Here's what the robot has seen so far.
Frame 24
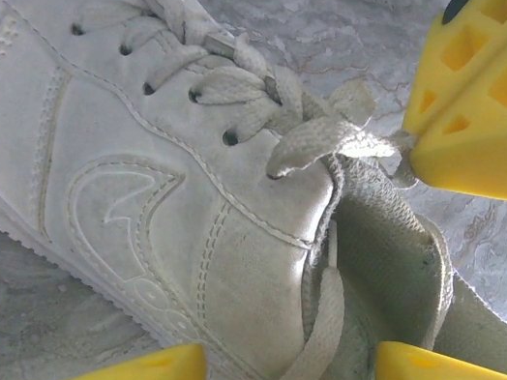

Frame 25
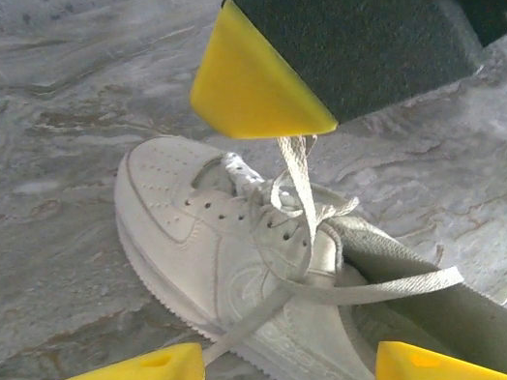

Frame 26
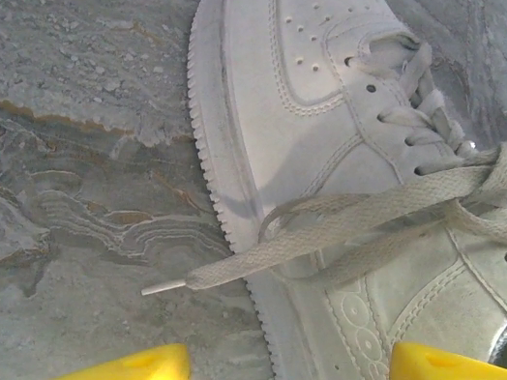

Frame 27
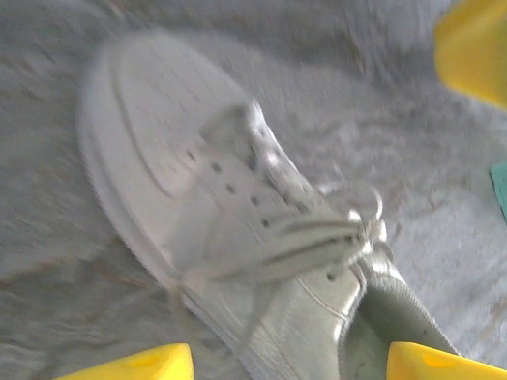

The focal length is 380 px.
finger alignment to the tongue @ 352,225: Right: 2.7 cm, up: 0.1 cm.
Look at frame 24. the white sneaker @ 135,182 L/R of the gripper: Left.
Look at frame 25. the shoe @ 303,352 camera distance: 17.0 cm.
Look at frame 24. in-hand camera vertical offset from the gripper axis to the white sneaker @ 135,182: Up: 3.9 cm.
